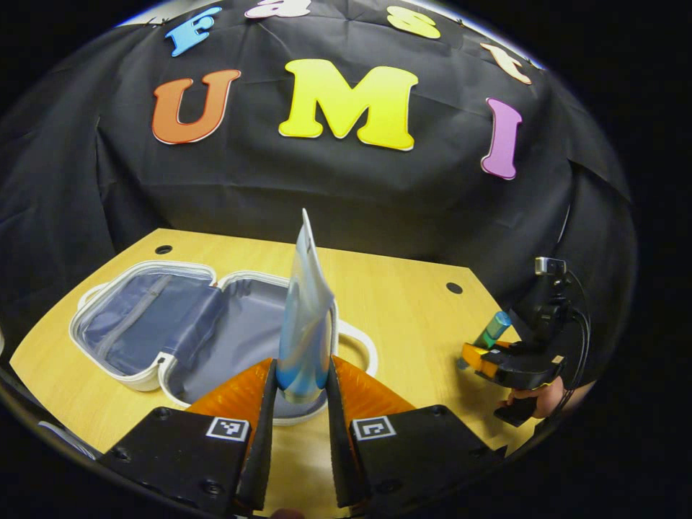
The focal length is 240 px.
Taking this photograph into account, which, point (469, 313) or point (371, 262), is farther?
point (371, 262)

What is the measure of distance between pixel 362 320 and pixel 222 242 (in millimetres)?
465

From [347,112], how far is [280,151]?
0.672 feet

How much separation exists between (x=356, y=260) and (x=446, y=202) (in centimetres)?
32.0

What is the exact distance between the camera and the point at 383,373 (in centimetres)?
31.6

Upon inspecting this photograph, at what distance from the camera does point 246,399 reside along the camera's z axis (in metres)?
0.08

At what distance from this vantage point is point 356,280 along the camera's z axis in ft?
1.78

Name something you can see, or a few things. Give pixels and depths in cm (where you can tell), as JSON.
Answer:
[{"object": "counter", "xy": [407, 302], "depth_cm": 49.9}, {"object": "tube", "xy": [305, 317]}]

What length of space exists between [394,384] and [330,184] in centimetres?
51.4

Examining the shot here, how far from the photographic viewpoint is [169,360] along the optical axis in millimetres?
187

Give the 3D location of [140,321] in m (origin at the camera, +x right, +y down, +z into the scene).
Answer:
(-0.301, 0.108, 0.228)

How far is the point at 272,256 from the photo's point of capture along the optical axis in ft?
1.90

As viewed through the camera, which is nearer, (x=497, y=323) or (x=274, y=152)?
(x=497, y=323)

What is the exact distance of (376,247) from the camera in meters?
0.67

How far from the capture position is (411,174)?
540 millimetres

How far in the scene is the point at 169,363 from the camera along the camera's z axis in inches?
7.22

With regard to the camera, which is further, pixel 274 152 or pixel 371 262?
pixel 371 262

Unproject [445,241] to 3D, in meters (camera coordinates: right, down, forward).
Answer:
(0.308, -0.063, 0.658)
